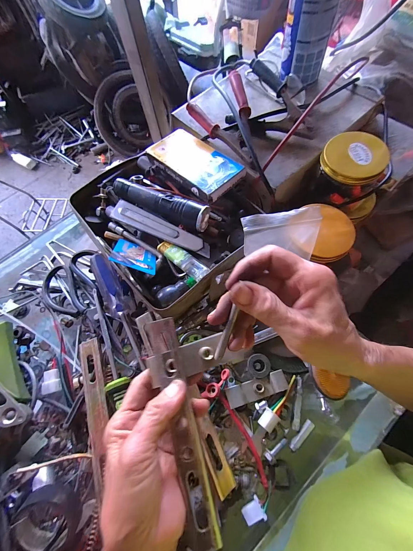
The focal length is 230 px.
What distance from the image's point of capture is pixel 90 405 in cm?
27.0

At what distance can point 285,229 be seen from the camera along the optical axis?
274 mm

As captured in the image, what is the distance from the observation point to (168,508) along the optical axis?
17.6cm

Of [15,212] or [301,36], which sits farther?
[15,212]

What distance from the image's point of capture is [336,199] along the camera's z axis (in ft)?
1.145

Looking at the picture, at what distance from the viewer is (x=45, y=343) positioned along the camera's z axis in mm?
328

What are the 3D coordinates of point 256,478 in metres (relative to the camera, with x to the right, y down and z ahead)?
(0.055, 0.223, 0.257)

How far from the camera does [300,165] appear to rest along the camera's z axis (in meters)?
0.334

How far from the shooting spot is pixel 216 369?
0.985ft

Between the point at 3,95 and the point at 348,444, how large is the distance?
2947mm

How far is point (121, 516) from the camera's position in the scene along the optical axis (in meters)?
0.153

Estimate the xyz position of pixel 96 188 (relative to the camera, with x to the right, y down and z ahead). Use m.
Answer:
(-0.173, -0.136, 0.366)

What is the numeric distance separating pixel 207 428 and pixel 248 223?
228mm

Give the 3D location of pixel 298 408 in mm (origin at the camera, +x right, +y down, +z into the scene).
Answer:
(108, 157, 276)

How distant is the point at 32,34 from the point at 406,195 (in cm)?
264.4

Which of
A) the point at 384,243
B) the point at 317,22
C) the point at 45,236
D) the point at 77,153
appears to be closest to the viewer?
the point at 317,22

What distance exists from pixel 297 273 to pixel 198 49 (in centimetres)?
256.2

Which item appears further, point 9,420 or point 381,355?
point 9,420

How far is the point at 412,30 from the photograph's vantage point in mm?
451

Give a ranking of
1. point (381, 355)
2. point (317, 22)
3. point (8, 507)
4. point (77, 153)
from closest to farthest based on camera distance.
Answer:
point (381, 355), point (8, 507), point (317, 22), point (77, 153)

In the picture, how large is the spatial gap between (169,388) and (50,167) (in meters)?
2.289

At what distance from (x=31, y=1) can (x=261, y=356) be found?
2.706 metres
